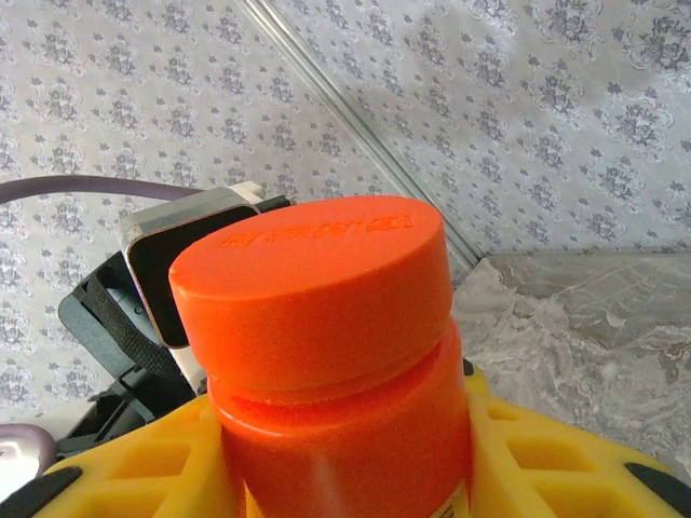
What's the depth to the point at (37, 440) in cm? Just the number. 21.9
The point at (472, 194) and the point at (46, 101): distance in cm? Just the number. 69.9
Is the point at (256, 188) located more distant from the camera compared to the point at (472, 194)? no
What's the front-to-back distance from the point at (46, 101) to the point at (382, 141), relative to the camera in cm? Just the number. 15.3
